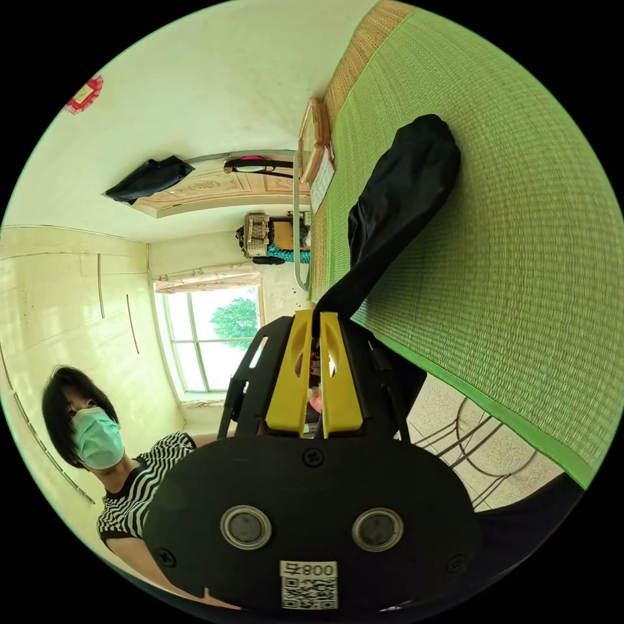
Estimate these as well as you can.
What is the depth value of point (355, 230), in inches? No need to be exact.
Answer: 19 inches
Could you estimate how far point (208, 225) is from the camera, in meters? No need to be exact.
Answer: 2.73 meters
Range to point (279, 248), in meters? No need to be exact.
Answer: 2.84 meters
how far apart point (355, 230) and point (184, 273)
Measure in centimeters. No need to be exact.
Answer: 403 centimeters
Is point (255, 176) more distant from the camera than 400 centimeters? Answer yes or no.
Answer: No
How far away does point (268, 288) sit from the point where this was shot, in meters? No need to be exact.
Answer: 3.68 meters
